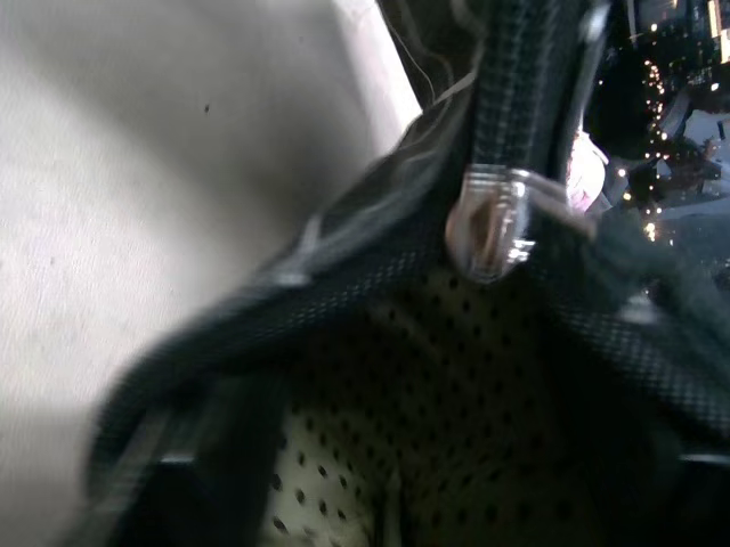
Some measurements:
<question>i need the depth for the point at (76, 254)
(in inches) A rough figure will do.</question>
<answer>4</answer>
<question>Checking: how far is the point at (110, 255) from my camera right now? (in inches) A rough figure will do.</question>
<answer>4</answer>
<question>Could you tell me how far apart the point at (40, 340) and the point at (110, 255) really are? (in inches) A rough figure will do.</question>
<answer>1</answer>
